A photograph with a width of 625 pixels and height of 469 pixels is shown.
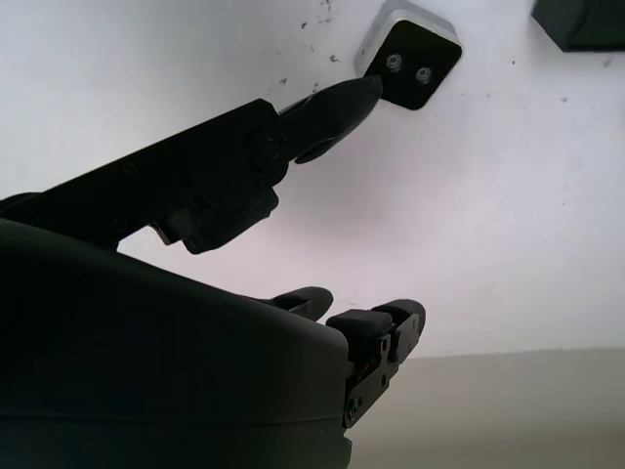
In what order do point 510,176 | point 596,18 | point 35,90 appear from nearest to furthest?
point 596,18, point 35,90, point 510,176

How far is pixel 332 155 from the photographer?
0.27m

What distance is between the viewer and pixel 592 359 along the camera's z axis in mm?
653

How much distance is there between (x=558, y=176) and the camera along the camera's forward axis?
0.29 m

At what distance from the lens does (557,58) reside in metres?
0.21

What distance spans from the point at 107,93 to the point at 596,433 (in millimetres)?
868

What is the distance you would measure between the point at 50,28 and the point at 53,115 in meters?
0.06

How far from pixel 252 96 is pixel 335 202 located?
10.9 centimetres

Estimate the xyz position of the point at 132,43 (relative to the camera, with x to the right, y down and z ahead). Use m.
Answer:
(-0.098, -0.100, 0.198)

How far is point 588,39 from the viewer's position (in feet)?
0.54

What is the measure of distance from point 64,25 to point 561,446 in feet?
2.81

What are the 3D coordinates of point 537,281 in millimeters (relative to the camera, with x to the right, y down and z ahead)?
(244, 52, 428)

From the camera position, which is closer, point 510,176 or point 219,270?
point 510,176

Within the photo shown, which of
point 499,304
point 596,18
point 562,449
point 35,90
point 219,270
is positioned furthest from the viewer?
point 562,449

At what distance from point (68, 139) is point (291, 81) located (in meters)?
0.15

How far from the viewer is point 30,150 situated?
252mm

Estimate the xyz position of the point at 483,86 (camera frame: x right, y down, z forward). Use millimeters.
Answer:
(97, -88, 226)

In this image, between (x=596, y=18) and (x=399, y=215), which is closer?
(x=596, y=18)

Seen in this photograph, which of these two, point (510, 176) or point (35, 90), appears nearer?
point (35, 90)

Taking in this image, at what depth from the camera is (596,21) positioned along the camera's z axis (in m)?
0.16

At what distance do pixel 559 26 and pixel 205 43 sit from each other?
169 mm

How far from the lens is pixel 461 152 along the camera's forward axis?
268mm

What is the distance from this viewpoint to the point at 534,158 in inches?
10.84
